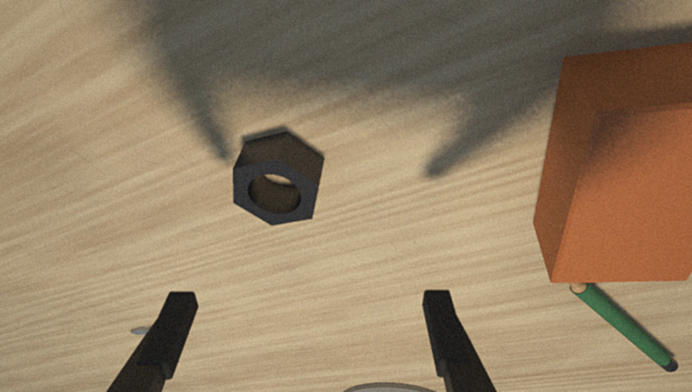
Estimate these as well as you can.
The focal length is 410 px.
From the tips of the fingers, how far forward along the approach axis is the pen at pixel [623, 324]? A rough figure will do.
5 centimeters
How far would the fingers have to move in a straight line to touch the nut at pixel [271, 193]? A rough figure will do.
6 centimeters
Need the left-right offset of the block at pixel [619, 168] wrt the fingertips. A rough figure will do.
9 centimeters right
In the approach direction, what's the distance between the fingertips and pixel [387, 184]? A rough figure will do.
5 centimeters
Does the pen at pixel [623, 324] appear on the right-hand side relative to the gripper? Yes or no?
yes
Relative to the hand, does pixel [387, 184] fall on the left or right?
right
